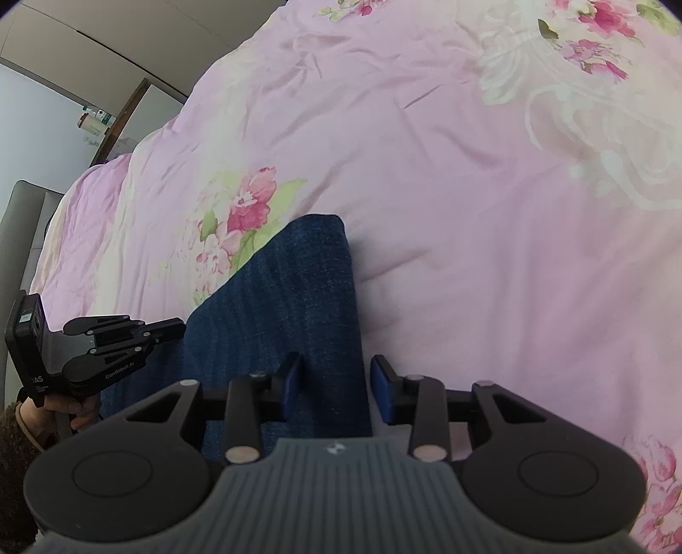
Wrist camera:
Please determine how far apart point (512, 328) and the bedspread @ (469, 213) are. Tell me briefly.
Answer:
Roughly 0.067m.
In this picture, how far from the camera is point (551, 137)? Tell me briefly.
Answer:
0.139m or so.
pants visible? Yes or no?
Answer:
yes
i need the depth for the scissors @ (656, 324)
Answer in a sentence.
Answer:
I don't see any scissors in this image.
